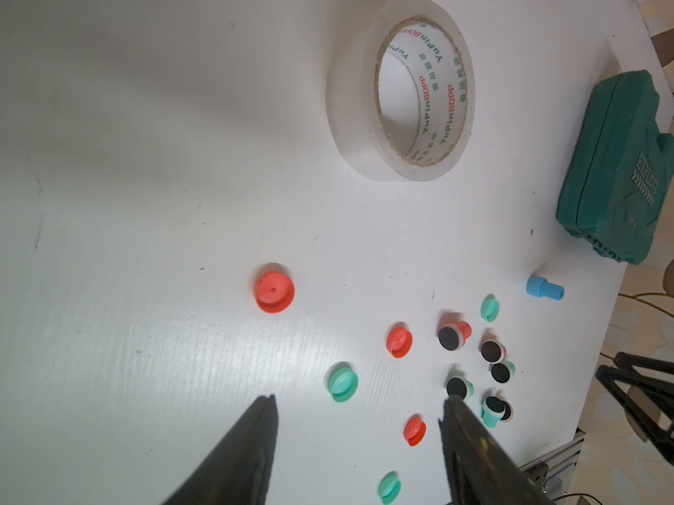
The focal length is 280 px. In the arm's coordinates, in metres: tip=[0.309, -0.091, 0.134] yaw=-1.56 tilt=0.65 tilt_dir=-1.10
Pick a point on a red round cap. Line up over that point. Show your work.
Red round cap: pixel (275, 286)
Spot straight below the gripper: (262, 303)
Offset right in the picture ≈ 0.010 m
Offset up in the picture ≈ 0.009 m
Picture right, in the arm's axes = (cos(yaw), sin(yaw)) = (cos(-1.56), sin(-1.56)) = (0.011, -1.000)
Picture up, in the arm's axes = (-sin(yaw), cos(yaw)) = (1.000, 0.011)
Move = offset right · picture right + offset up · picture up = 0.010 · (0.011, -1.000) + 0.009 · (1.000, 0.011) = (0.009, -0.010) m
Goal = tip + move = (0.309, -0.091) + (0.009, -0.010) = (0.318, -0.101) m
Distance to move = √(0.009² + (-0.010)²) = 0.013 m
Lined up before moving (within 0.02 m)? 0.013 < 0.02, so yes
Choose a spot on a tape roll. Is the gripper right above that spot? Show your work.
Tape roll: pixel (413, 43)
Spot straight below the gripper: (262, 303)
Offset right in the picture ≈ 0.105 m
Offset up in the picture ≈ 0.163 m
Picture right, in the arm's axes = (cos(yaw), sin(yaw)) = (cos(-1.56), sin(-1.56)) = (0.011, -1.000)
Picture up, in the arm's axes = (-sin(yaw), cos(yaw)) = (1.000, 0.011)
Move = offset right · picture right + offset up · picture up = 0.105 · (0.011, -1.000) + 0.163 · (1.000, 0.011) = (0.164, -0.103) m
Goal = tip + move = (0.309, -0.091) + (0.164, -0.103) = (0.473, -0.194) m
Distance to move = √(0.164² + (-0.103)²) = 0.194 m
Lined up (within 0.02 m)? 0.194 ≥ 0.02, so no
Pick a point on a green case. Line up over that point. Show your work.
Green case: pixel (626, 156)
Spot straight below the gripper: (262, 303)
Offset right in the picture ≈ 0.433 m
Offset up in the picture ≈ 0.108 m
Picture right, in the arm's axes = (cos(yaw), sin(yaw)) = (cos(-1.56), sin(-1.56)) = (0.011, -1.000)
Picture up, in the arm's axes = (-sin(yaw), cos(yaw)) = (1.000, 0.011)
Move = offset right · picture right + offset up · picture up = 0.433 · (0.011, -1.000) + 0.108 · (1.000, 0.011) = (0.113, -0.432) m
Goal = tip + move = (0.309, -0.091) + (0.113, -0.432) = (0.422, -0.523) m
Distance to move = √(0.113² + (-0.432)²) = 0.447 m
Lined up before moving (within 0.02 m)? 0.447 ≥ 0.02, so no
